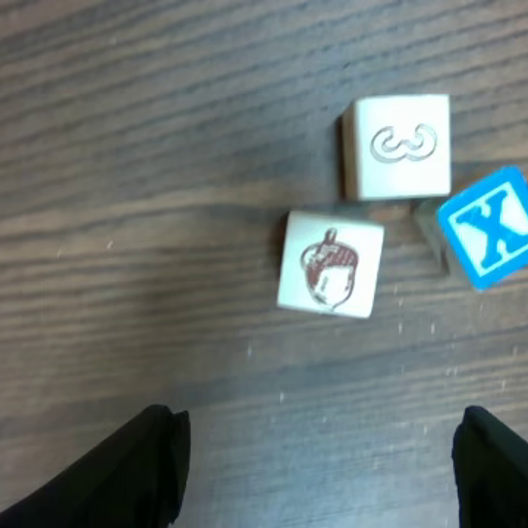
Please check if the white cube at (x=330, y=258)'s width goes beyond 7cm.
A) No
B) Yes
A) No
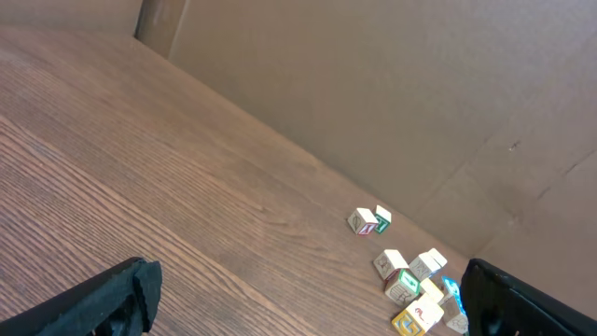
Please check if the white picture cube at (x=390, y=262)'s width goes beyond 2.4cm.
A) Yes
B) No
A) Yes
